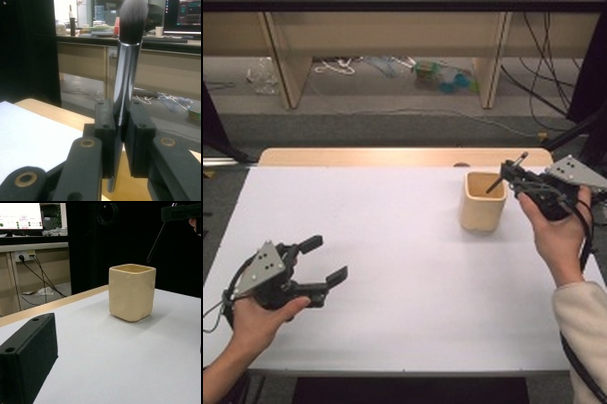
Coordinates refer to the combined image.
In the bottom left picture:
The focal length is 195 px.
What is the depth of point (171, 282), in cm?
110.1
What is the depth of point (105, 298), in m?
0.562
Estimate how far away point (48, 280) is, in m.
1.682
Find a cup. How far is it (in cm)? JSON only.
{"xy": [131, 292], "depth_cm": 38.9}
